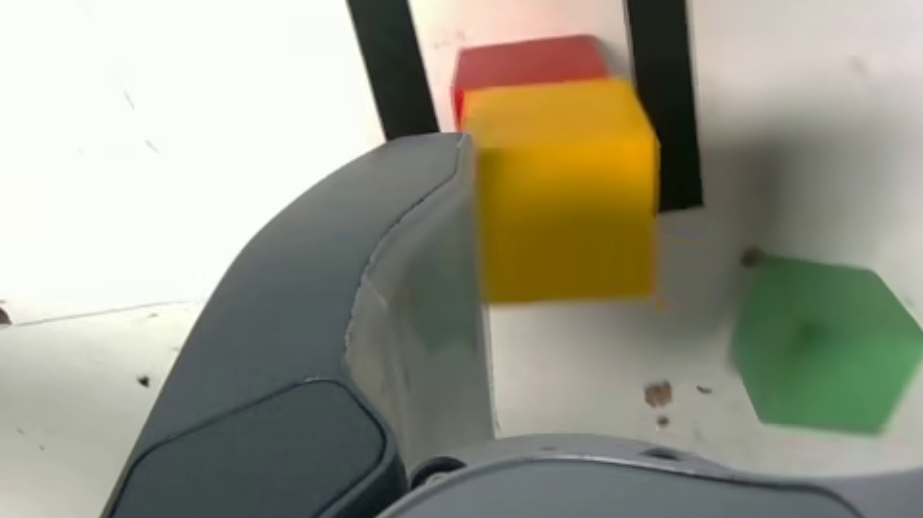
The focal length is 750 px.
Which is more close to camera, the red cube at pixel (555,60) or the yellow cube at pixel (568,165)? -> the yellow cube
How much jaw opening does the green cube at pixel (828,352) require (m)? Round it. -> 0.06 m
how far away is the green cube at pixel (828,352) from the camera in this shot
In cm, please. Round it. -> 23 cm
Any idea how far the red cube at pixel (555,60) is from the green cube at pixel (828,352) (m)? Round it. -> 0.12 m
